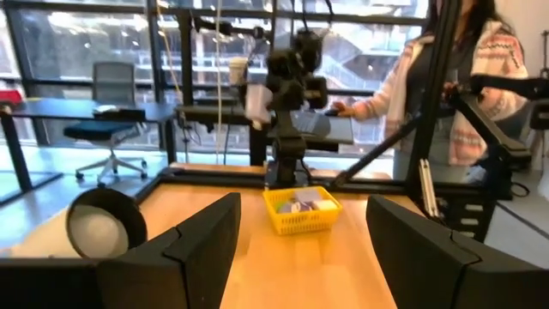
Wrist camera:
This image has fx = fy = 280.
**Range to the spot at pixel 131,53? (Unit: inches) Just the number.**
131.4

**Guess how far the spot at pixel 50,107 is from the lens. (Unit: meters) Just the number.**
2.151

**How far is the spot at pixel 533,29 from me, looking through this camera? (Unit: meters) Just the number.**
2.890

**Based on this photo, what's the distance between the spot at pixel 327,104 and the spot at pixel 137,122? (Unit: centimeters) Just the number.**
172.3

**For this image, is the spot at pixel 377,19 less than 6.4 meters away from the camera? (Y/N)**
Y

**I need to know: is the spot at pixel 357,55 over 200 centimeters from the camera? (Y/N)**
Y

